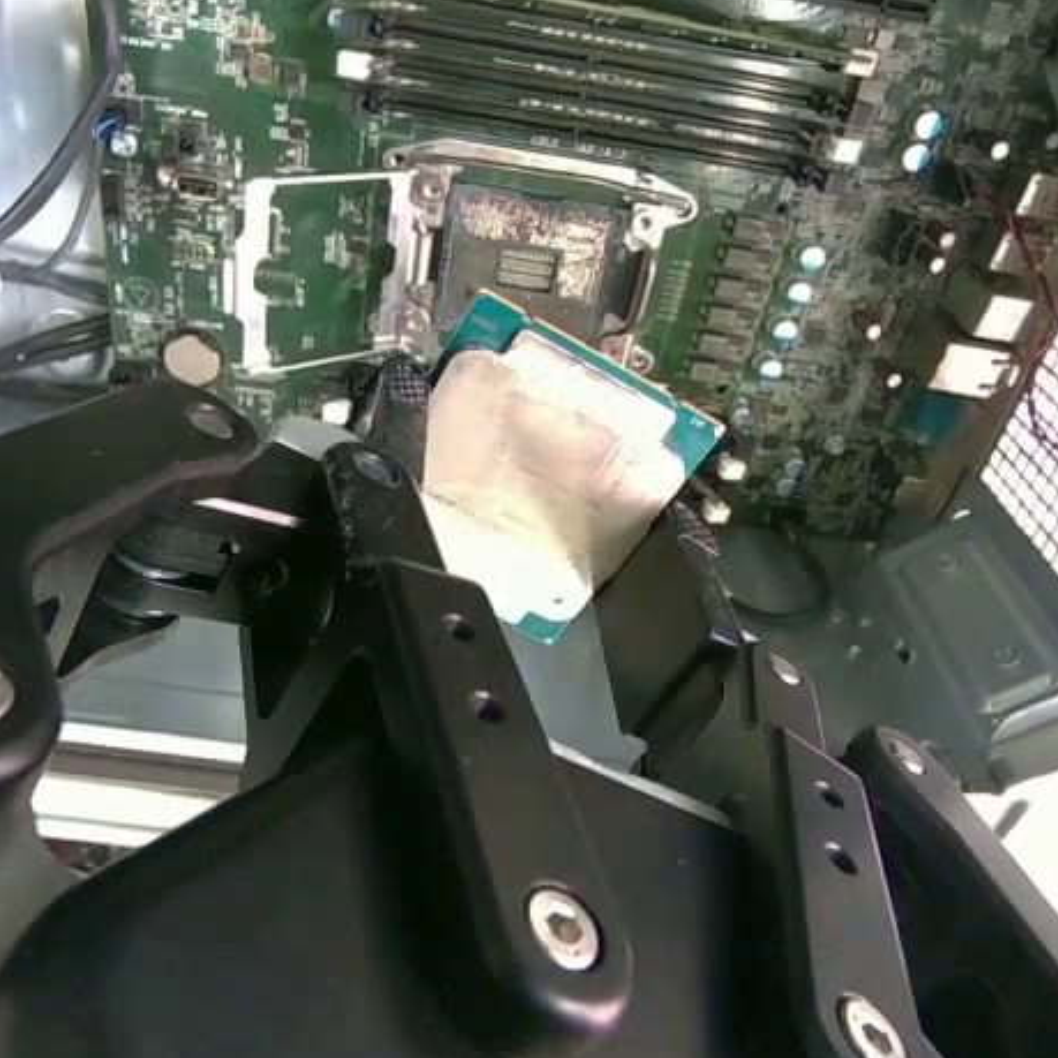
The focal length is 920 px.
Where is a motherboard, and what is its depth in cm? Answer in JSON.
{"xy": [738, 187], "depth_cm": 29.4}
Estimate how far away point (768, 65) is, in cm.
26.9
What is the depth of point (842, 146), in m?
0.268
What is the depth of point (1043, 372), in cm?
28.6
